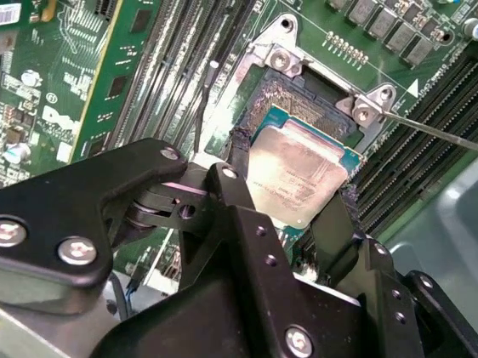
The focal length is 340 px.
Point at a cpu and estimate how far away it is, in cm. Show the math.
Location: (297, 170)
Endpoints: (250, 147), (331, 194)
Span in the image = sqrt((331 - 250)**2 + (194 - 147)**2) = 94 px
Actual span ~ 4.2 cm
Distance from the camera = focal length * actual span / span in the image = 340 * 4.2 / 94 = 15.2 cm
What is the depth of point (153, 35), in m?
0.14
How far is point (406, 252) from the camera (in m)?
0.19
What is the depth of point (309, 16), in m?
0.14
